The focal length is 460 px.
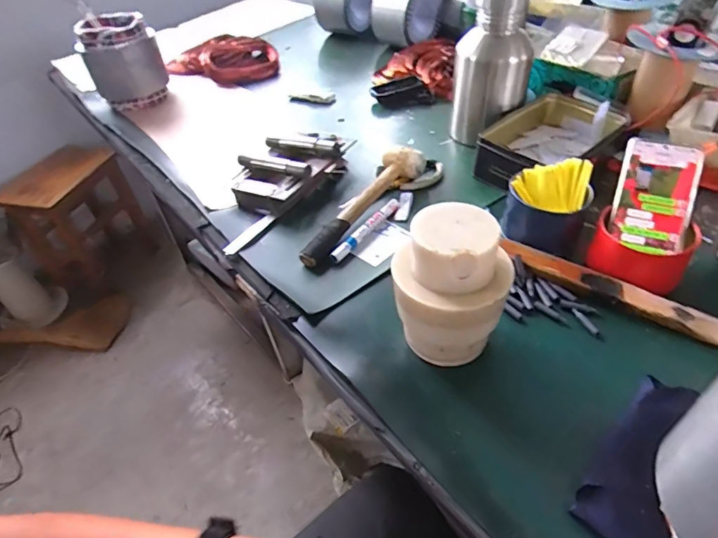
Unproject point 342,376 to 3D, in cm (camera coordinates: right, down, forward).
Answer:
(-1.8, 11.5, 49.2)

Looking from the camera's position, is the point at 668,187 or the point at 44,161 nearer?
the point at 668,187

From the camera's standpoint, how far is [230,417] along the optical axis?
4.318 ft

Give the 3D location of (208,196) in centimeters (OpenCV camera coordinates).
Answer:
(-39.2, -19.0, 120.3)

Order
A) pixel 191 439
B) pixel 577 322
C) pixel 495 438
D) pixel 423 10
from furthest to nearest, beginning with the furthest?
pixel 191 439 > pixel 423 10 > pixel 577 322 > pixel 495 438

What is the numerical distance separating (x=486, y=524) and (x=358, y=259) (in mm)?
345

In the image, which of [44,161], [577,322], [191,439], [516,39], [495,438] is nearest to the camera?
[495,438]

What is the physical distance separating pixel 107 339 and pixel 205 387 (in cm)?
46.1

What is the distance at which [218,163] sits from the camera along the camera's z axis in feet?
3.869

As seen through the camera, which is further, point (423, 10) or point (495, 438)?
point (423, 10)

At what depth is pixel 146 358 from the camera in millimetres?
1514

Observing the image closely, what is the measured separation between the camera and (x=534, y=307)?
53.8cm

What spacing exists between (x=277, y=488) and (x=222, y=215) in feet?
2.544

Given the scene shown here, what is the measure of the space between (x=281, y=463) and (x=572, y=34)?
121.1 cm

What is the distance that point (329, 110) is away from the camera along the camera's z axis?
3.298ft

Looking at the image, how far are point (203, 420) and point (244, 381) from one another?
6.14 inches

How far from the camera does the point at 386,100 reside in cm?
97.4

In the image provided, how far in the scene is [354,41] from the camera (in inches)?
49.38

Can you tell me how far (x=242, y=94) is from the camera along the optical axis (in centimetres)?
111.5

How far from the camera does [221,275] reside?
5.484 ft

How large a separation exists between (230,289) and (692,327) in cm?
142.0

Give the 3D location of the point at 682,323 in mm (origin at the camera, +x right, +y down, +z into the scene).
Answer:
(343, 58, 490)

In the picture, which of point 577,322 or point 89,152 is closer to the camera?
point 577,322
